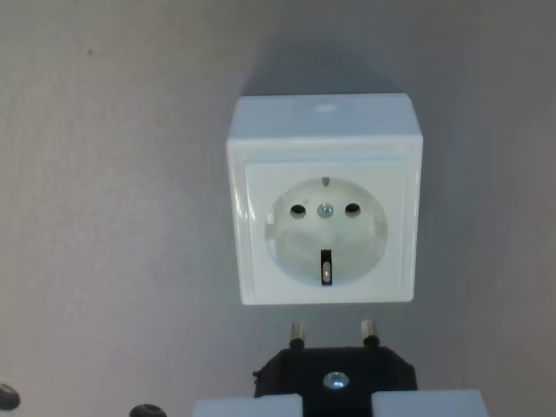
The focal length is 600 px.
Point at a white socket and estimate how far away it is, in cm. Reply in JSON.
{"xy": [325, 165], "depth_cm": 18.3}
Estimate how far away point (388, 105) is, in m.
0.208
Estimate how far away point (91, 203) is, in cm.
24.3
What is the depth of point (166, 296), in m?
0.265
